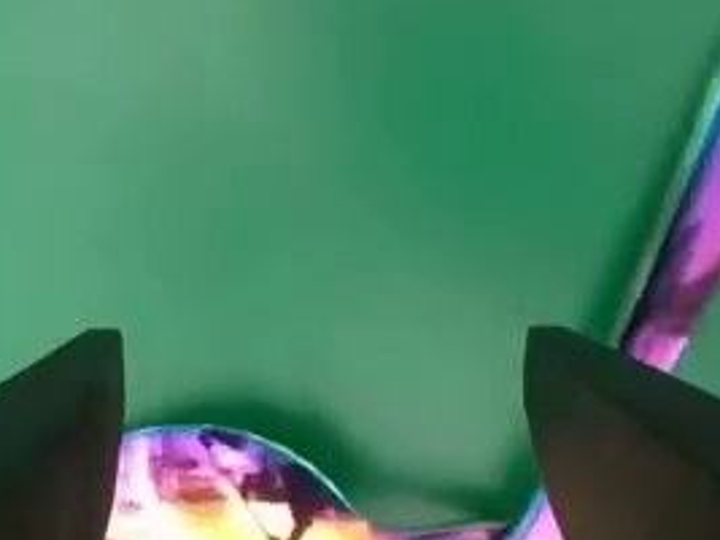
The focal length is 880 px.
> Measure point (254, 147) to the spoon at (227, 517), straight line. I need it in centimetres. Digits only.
7.6
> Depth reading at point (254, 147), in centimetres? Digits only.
17.6
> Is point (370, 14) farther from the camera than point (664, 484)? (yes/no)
yes
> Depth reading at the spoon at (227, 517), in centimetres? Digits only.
18.1
